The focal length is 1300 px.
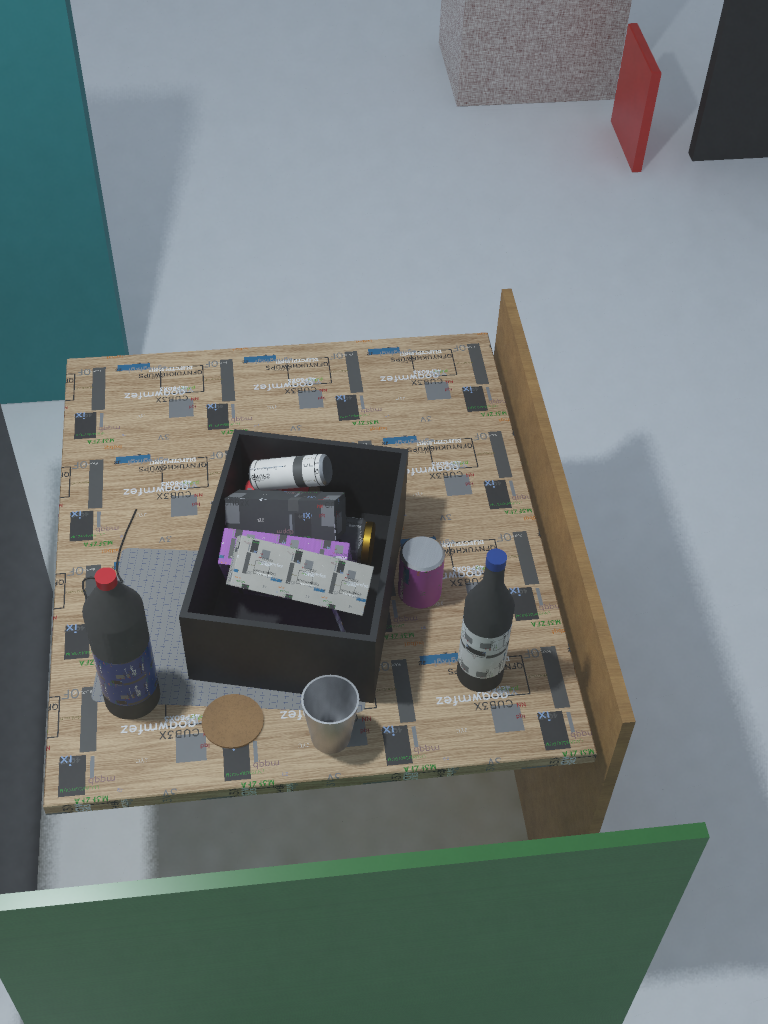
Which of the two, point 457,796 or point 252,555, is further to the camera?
point 457,796

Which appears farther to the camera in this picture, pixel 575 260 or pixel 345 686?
pixel 575 260

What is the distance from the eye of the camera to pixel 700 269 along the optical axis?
4.00 m

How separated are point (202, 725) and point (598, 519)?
1.58m

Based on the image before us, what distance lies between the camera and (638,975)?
187.2 centimetres

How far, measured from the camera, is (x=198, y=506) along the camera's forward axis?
7.616ft

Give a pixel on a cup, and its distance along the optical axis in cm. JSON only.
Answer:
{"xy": [330, 707], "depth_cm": 201.4}

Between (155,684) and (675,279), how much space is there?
251.1cm

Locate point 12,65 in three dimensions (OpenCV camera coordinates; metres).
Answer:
(-0.802, -0.964, 2.798)

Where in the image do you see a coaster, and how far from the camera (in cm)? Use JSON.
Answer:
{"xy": [232, 721], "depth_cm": 202.9}

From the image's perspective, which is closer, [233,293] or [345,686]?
[345,686]

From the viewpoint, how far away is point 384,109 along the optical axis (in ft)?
14.87

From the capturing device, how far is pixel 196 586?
2.00m

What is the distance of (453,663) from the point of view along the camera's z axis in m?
2.12

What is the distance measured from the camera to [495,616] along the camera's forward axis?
76.14 inches

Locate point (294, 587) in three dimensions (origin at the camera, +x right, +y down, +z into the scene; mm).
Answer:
(-134, 113, 1941)

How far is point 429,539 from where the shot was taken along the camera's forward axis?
7.028 ft

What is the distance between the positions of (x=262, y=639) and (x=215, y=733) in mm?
175

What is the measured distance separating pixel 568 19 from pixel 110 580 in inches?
127.39
